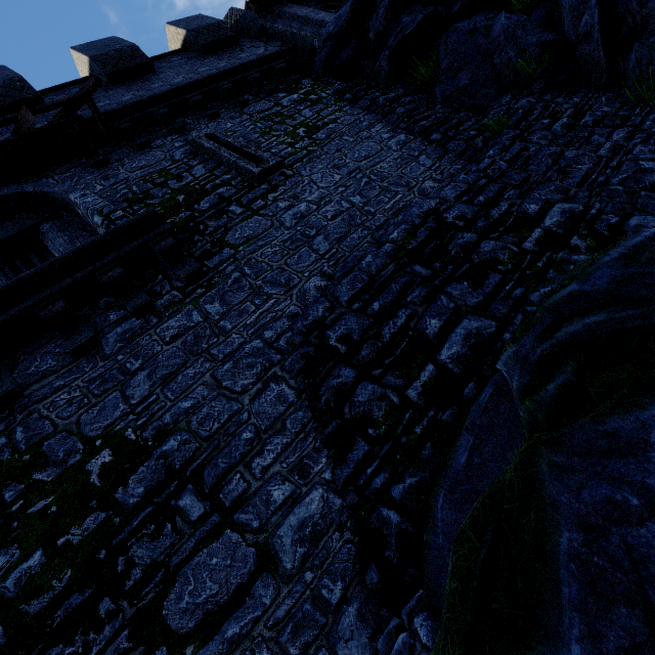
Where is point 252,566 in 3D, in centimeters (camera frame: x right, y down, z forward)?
(-71, 227, 311)

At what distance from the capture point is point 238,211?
20.4 ft

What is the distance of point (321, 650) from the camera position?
2.77 m

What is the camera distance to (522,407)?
256 centimetres

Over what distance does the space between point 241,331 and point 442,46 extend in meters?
9.71

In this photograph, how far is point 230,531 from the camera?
3.27 m

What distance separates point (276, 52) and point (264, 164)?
582cm

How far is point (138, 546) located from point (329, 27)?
12848 millimetres

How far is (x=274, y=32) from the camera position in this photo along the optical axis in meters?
10.8

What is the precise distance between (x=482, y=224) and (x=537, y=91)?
5432mm

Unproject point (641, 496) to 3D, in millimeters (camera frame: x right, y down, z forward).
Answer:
(1253, 677, 1309)

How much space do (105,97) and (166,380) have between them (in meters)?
8.43

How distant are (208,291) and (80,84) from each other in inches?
334

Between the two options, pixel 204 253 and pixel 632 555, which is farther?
pixel 204 253

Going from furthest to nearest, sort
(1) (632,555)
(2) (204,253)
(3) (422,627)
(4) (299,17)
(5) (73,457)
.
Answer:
(4) (299,17)
(2) (204,253)
(5) (73,457)
(3) (422,627)
(1) (632,555)

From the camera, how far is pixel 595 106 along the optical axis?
7168 mm

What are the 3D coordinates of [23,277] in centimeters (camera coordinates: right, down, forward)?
(-413, -67, 445)

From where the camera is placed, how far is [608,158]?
618 centimetres

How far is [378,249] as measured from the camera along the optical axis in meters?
5.42

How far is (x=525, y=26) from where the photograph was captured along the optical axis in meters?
8.07

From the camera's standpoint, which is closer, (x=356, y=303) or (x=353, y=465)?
(x=353, y=465)

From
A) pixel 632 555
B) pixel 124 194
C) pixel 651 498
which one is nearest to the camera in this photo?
pixel 632 555

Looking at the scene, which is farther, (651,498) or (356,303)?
(356,303)
